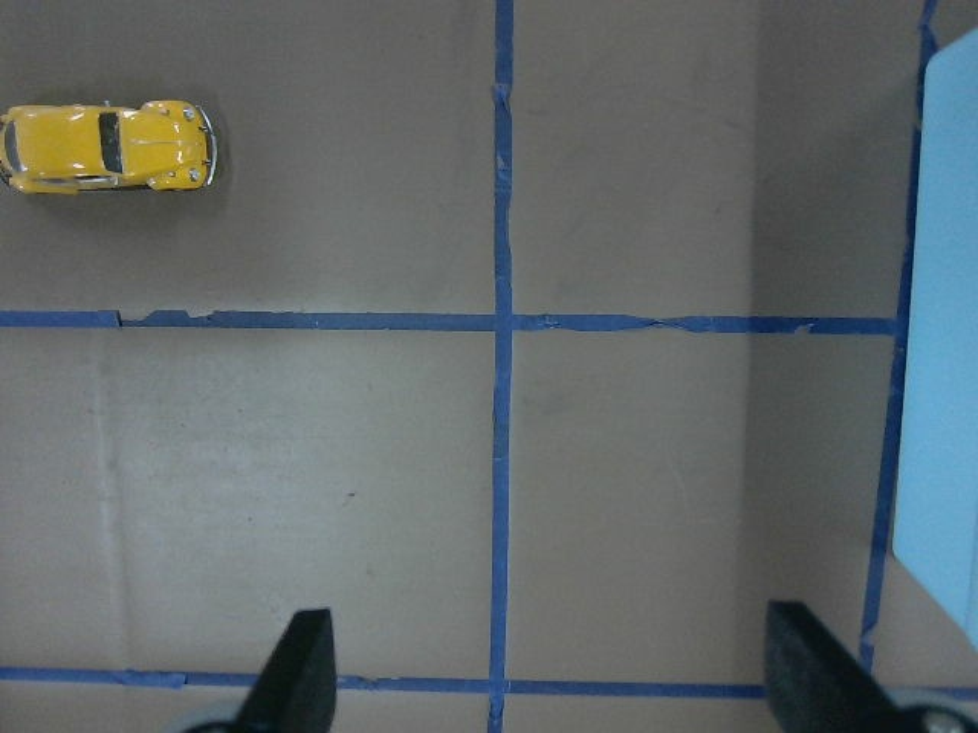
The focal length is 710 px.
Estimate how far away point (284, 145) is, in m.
0.41
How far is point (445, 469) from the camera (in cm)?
44.4
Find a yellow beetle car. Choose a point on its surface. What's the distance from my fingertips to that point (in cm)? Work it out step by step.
Where the fingertips would meet: pixel (544, 622), depth ≈ 16.0 cm
Yellow beetle car: pixel (158, 145), depth ≈ 38.5 cm
Forward = object depth − fingertip depth = 38.5 − 16.0 = 22.5 cm
Right of the fingertips ≈ -19.3 cm
Down from the fingertips ≈ -17.8 cm
Straight-line distance = √(forward² + right² + down²) = √(22.5² + (-19.3)² + (-17.8)²) = 34.6 cm
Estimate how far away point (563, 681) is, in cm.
46.7
